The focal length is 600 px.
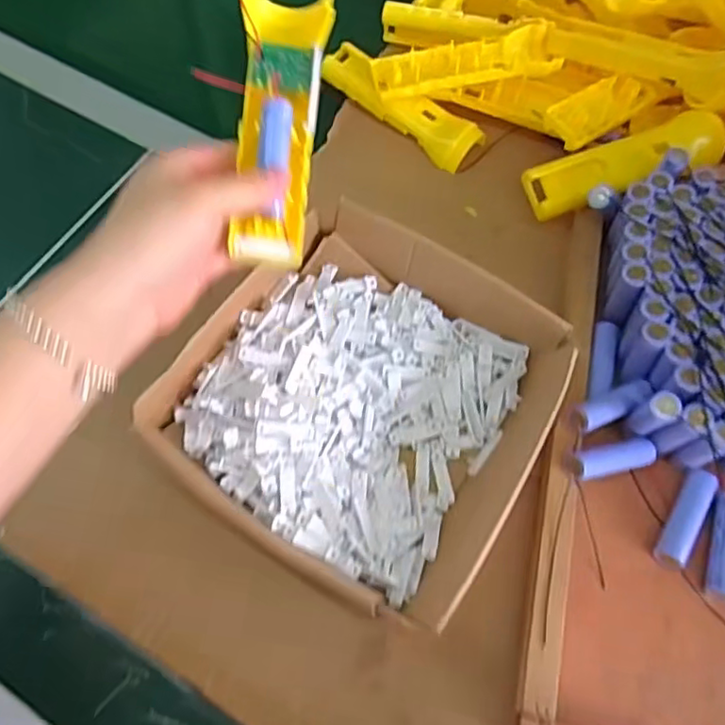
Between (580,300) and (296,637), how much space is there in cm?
32.0

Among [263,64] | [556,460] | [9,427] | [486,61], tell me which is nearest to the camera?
[9,427]

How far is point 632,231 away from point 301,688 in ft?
1.238

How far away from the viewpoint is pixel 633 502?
41.0cm

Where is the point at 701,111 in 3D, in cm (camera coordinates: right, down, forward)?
(27.3, -20.1, 51.3)

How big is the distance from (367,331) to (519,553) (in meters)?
0.184

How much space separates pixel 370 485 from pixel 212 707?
17.1 centimetres

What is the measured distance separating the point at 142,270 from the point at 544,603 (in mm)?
296

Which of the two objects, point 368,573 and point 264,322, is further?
point 264,322

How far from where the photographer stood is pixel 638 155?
0.493m

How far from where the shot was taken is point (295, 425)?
1.284 ft

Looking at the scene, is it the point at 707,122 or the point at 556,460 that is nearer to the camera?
the point at 556,460

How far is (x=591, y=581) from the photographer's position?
0.383 meters

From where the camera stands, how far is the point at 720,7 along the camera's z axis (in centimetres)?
55.8

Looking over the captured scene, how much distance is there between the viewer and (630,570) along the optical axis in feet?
1.275

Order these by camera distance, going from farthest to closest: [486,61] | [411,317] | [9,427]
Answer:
[486,61]
[411,317]
[9,427]

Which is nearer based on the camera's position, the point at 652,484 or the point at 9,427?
the point at 9,427

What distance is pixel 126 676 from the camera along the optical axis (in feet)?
1.208

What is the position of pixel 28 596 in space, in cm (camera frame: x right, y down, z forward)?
(-22.5, 15.8, 39.0)

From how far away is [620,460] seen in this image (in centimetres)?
40.9

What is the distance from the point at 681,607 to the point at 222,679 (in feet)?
0.955

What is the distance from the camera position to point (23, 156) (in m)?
0.755

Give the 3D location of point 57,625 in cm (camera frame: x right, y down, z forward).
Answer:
(-20.2, 17.4, 38.2)
